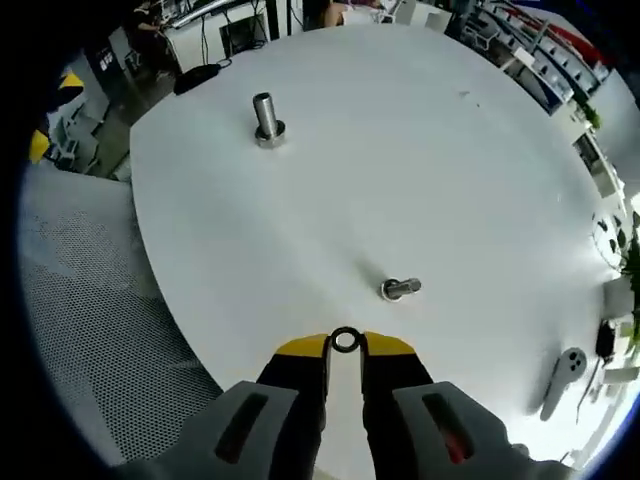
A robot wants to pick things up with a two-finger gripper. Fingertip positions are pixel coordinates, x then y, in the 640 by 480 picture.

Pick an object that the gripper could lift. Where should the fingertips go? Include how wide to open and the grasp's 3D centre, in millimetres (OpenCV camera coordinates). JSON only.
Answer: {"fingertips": [[243, 116], [292, 122]], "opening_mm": 62, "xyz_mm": [-74, -129, 189]}

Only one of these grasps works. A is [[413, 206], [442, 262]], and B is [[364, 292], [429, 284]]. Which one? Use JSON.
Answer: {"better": "B", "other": "misses"}

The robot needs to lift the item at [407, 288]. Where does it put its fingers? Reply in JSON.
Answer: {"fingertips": [[387, 259], [412, 317]]}

